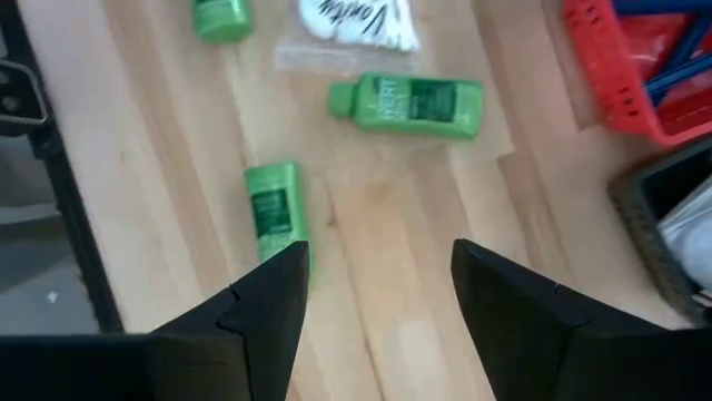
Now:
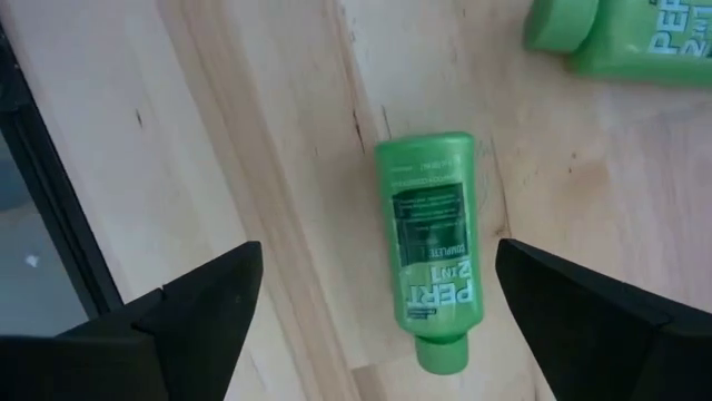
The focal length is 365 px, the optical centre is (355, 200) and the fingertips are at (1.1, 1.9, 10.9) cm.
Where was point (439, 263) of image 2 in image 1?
[276, 235]
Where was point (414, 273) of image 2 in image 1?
[263, 241]
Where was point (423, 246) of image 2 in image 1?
[266, 225]
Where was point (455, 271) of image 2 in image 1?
[285, 239]
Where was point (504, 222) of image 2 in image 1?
[333, 217]
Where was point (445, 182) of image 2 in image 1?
[278, 188]
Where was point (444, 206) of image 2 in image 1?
[277, 202]
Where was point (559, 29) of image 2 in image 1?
[336, 105]
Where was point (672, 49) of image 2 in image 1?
[390, 115]
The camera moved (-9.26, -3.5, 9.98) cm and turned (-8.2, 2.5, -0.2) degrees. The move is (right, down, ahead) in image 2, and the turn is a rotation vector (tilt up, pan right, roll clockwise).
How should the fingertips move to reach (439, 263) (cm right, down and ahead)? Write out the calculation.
In image 1: (276, 235)
Lens distortion: small
With the camera's turn undone = (276, 235) rotated by (8.2, -2.5, 0.2) degrees = (259, 182)
Shift in x = 259 - 439 = -180 px
Pixels from centre = 259 - 355 = -96 px
Depth = (focal length · move right - pixels from centre · move ahead) / shift = (365 · (-9.26) - (-96) · 9.98) / (-180) = (-3379.9 - (-958.08)) / (-180) = -2421.82 / (-180) = 13.5 cm
Right of the camera = (x - centre x) · depth / focal length = (439 - 355) · 13.5 / 365 = 3.1 cm
Down from the camera = (y - centre y) · depth / focal length = (263 - 200) · 13.5 / 365 = 2.3 cm
Offset = (right, down, depth) - fingertips = (3.1, 2.3, 13.5) - (1.1, 1.9, 10.9) = (2.0, 0.4, 2.6) cm
Between the fingers? no
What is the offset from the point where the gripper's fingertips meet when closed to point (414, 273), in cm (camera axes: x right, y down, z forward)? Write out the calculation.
In image 1: (263, 241)
Lens distortion: small
With the camera's turn undone = (263, 241) rotated by (8.2, -2.5, 0.2) degrees = (246, 188)
Shift in x = 246 - 414 = -168 px
Pixels from centre = 246 - 355 = -109 px
Depth = (focal length · move right - pixels from centre · move ahead) / shift = (365 · (-9.26) - (-109) · 9.98) / (-168) = (-3379.9 - (-1087.82)) / (-168) = -2292.08 / (-168) = 13.6 cm
Right of the camera = (x - centre x) · depth / focal length = (414 - 355) · 13.6 / 365 = 2.2 cm
Down from the camera = (y - centre y) · depth / focal length = (273 - 200) · 13.6 / 365 = 2.7 cm
Offset = (right, down, depth) - fingertips = (2.2, 2.7, 13.6) - (1.1, 1.9, 10.9) = (1.1, 0.8, 2.7) cm
Between the fingers? no
